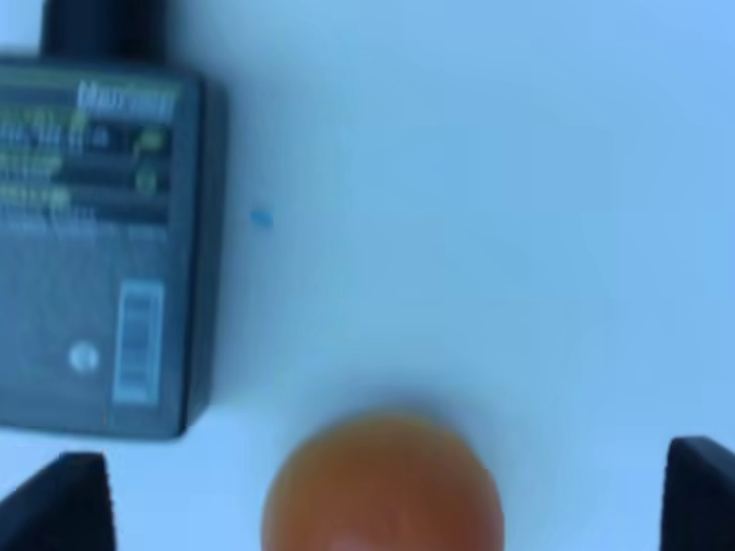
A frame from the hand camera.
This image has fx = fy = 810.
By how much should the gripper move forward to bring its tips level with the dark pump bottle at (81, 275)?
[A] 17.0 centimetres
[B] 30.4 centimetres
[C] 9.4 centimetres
[C]
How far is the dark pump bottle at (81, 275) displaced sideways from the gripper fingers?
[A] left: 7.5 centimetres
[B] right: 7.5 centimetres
[A]
